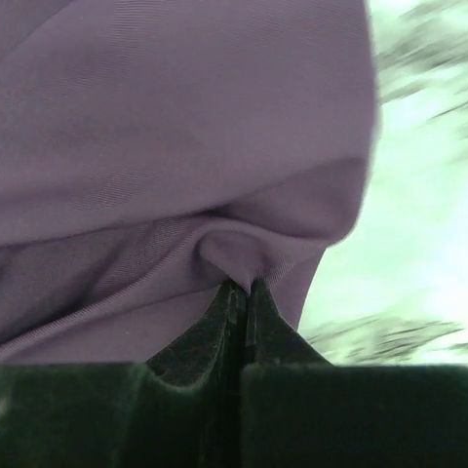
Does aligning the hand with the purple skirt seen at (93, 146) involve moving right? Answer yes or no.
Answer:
No.
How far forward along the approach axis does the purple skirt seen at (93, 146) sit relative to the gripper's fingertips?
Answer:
About 37 mm.
